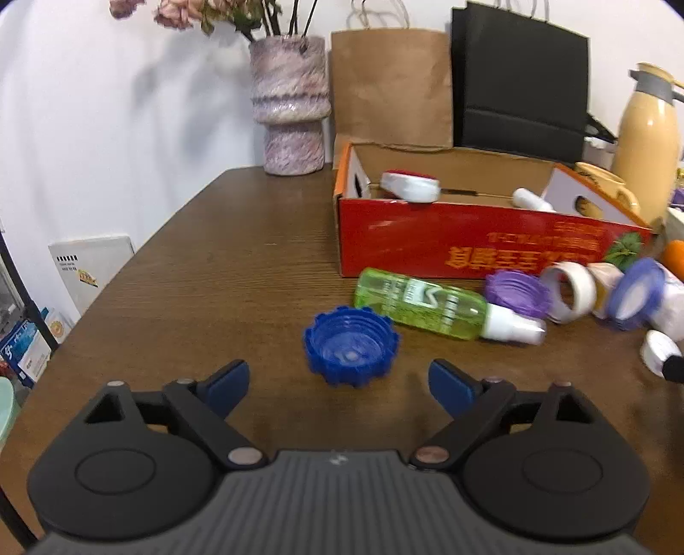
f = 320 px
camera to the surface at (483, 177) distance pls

41.9 centimeters

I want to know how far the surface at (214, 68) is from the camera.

49.5 centimeters

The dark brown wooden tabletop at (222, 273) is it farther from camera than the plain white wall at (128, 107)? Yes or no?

no

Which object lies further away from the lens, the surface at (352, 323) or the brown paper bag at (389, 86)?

the brown paper bag at (389, 86)

